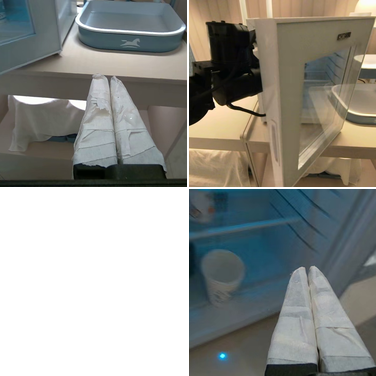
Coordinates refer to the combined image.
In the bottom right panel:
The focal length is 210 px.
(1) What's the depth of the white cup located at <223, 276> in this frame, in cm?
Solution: About 36.5 centimetres.
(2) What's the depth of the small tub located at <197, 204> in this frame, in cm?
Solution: About 29.3 centimetres.
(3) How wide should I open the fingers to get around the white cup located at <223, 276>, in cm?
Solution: About 7.0 centimetres.
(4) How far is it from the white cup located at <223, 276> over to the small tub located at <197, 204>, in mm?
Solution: About 124 millimetres.
